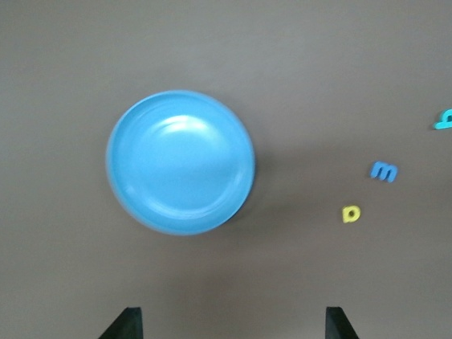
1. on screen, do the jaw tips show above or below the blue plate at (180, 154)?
below
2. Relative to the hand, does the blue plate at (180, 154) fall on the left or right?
left
